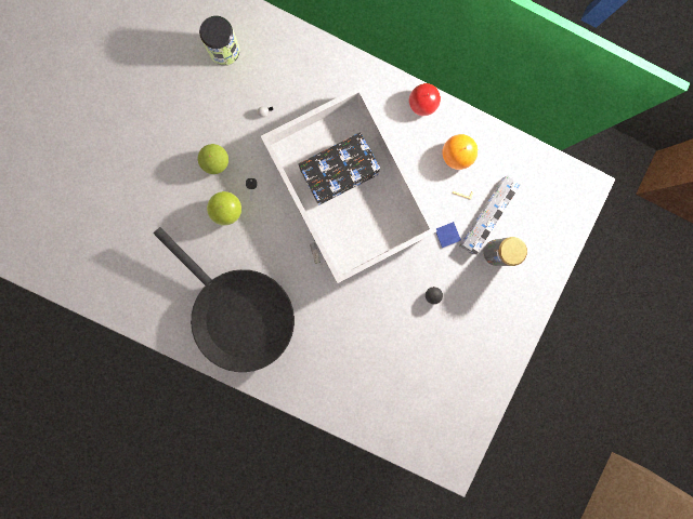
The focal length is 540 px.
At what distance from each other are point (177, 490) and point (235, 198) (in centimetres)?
143.1

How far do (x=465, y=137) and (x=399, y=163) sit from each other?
16.8 centimetres

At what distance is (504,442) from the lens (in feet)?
7.238

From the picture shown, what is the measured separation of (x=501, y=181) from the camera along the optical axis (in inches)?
52.23

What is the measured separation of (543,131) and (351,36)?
2.340 feet

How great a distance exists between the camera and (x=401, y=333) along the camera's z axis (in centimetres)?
132.9

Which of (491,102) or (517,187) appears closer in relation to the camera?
(517,187)

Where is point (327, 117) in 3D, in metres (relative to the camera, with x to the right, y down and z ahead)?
(-0.046, -0.346, 1.323)

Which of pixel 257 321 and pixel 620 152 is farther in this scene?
pixel 620 152

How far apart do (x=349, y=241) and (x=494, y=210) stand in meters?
0.357

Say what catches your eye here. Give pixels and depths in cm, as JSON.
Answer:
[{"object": "can", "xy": [506, 251], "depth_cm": 122.0}, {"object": "tile", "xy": [447, 235], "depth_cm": 133.1}, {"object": "box", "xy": [489, 215], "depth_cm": 130.9}]

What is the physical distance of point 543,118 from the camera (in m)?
1.725

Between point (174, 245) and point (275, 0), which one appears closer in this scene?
point (174, 245)

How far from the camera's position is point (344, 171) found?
125.5 cm

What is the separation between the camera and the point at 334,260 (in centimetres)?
132.0

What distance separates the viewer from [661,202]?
2201mm

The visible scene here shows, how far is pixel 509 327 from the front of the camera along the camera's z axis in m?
1.342

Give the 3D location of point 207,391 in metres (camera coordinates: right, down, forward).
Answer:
(-0.550, 0.524, 2.150)
